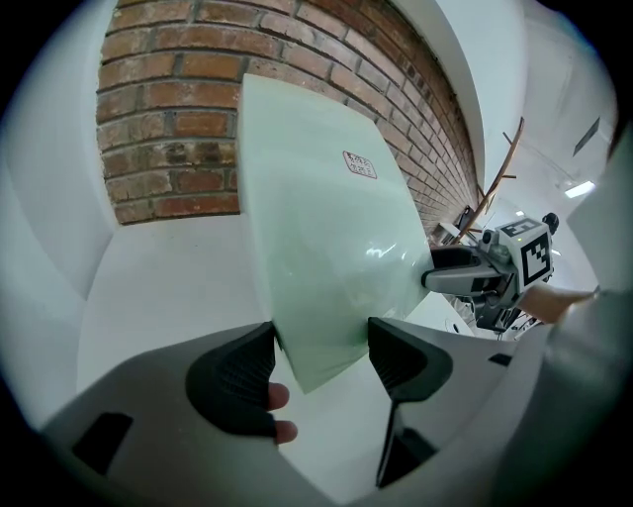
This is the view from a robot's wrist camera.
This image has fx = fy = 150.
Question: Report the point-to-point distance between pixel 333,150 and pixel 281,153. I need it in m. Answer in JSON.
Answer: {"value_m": 0.045}

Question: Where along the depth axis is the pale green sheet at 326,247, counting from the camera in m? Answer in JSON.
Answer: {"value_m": 0.093}

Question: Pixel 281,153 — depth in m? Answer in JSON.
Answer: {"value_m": 0.090}

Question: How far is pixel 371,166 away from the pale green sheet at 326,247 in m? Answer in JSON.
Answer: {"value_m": 0.094}

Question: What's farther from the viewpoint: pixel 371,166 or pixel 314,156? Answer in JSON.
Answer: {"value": "pixel 371,166"}

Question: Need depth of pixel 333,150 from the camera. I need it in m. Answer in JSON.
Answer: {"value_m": 0.109}

